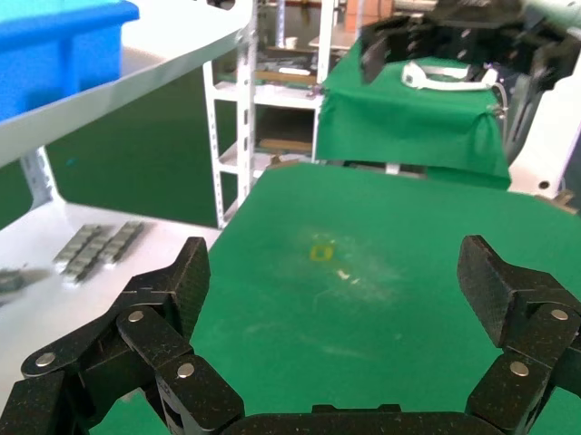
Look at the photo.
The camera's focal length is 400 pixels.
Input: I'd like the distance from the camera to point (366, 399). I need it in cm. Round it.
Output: Around 39 centimeters.
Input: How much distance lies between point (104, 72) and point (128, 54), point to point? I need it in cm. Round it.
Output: The distance is about 15 centimeters.
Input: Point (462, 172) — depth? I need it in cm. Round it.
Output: It's 124 centimeters away.
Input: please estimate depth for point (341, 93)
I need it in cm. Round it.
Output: The depth is 121 centimeters.
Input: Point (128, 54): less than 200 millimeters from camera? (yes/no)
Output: No
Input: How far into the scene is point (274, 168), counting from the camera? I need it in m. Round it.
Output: Looks like 0.76 meters.
